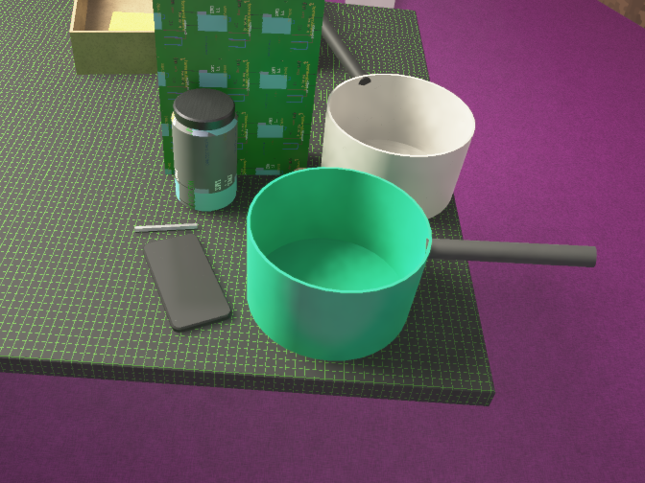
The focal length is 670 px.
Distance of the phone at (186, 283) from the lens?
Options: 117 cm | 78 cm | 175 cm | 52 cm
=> 78 cm
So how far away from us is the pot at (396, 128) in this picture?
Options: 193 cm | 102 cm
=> 102 cm
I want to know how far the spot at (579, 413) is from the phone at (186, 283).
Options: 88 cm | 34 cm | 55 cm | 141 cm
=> 141 cm
